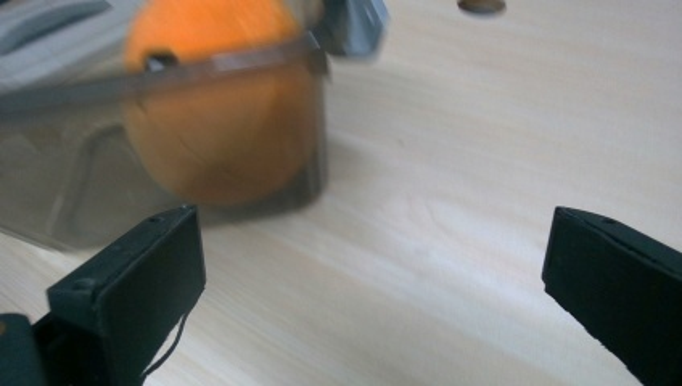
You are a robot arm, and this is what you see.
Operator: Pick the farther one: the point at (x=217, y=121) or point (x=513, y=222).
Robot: Point (x=513, y=222), by depth.
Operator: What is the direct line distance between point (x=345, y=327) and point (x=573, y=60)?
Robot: Close to 30.0 centimetres.
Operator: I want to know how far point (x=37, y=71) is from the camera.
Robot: Its depth is about 35.0 centimetres.
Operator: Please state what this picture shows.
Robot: The picture shows a round orange object inside a transparent container on a pale wood-grain surface, with two dark gripper fingers in the foreground.
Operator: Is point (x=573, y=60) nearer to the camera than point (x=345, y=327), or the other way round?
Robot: Point (x=345, y=327) sits closer.
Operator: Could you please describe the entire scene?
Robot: A pale wood-grain surface fills most of the view, and a clear container holding a round orange object rests on it at the upper left, somewhat blurred. Two dark gripper fingers extend into view from the lower left and the right, with open surface between them. A small part of a round brownish item or opening is visible at the top edge.
